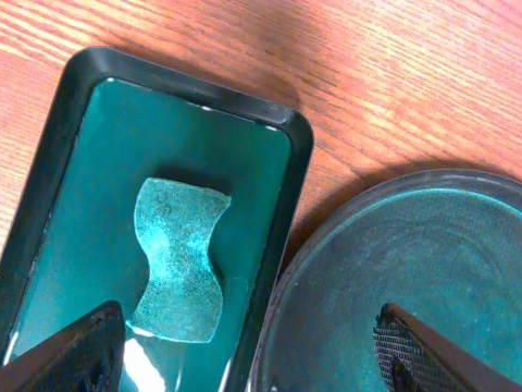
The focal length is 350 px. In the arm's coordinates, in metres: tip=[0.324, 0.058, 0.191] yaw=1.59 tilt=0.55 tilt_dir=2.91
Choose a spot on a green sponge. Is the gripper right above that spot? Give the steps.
Green sponge: pixel (178, 208)
Spot straight below the gripper: (211, 255)
Error right in the image ≈ -0.026 m
Error up in the image ≈ 0.038 m
Image right, in the arm's axes = (cos(yaw), sin(yaw)) = (cos(1.59), sin(1.59)) = (-0.019, 1.000)
Image up, in the arm's axes = (-sin(yaw), cos(yaw)) = (-1.000, -0.019)
Move = error right * image right + error up * image up = -0.026 * (-0.019, 1.000) + 0.038 * (-1.000, -0.019) = (-0.038, -0.027) m
New position = tip + move = (0.324, 0.058) + (-0.038, -0.027) = (0.286, 0.031) m
Length of the move = sqrt((-0.038)^2 + (-0.027)^2) = 0.047 m
Lined up (within 0.02 m)? 0.047 >= 0.02, so no
